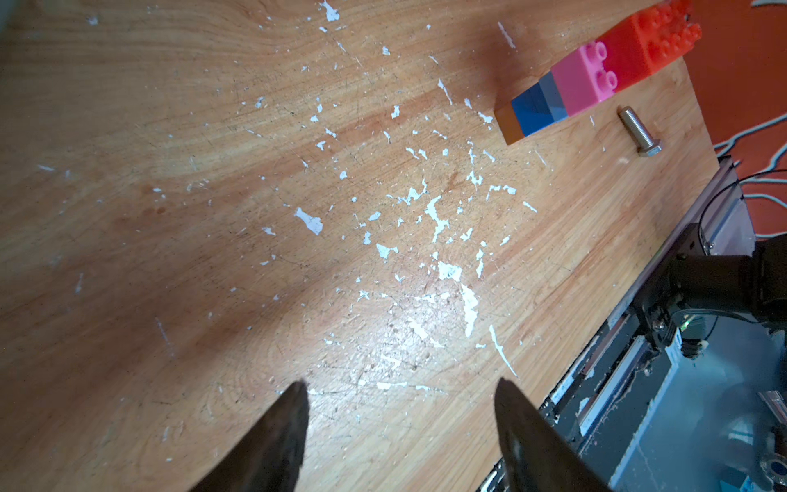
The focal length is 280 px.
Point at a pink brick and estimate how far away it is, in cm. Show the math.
Location: (586, 84)
Edge pixels: (574, 51), (596, 103)
Span in pixels = √((596 − 574)² + (103 − 51)²) = 56 px
True span ≈ 3.1 cm
Distance from the camera = focal length × true span ÷ span in pixels = 280 × 3.1 ÷ 56 = 15.5 cm
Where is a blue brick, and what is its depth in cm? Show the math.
Location: (550, 91)
Edge pixels: (544, 76), (562, 119)
Span in pixels = √((562 − 544)² + (119 − 76)²) = 47 px
True span ≈ 3.0 cm
Distance from the camera = focal length × true span ÷ span in pixels = 280 × 3.0 ÷ 47 = 17.9 cm
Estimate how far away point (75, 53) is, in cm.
13.7
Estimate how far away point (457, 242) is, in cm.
22.5
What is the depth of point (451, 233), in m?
0.22
